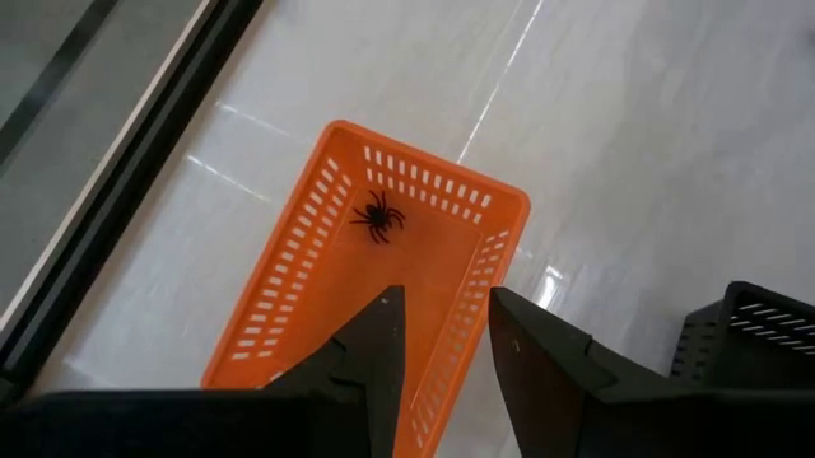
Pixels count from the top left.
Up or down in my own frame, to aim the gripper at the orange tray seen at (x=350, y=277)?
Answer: To aim directly at the orange tray seen at (x=350, y=277), the end effector must shift, in its own frame, down.
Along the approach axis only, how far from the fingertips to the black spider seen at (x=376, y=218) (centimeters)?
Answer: Approximately 15.0 centimeters.
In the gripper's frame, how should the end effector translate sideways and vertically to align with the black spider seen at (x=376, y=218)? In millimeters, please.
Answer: Move the gripper 32 millimeters left and 24 millimeters down.
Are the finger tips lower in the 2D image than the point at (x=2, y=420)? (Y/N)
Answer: N.
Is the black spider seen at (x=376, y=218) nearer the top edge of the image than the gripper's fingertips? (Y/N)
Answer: Y.
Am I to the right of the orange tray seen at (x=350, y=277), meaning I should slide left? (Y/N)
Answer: Y
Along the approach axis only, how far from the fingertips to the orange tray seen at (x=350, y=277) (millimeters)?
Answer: I'd say 133 millimeters.
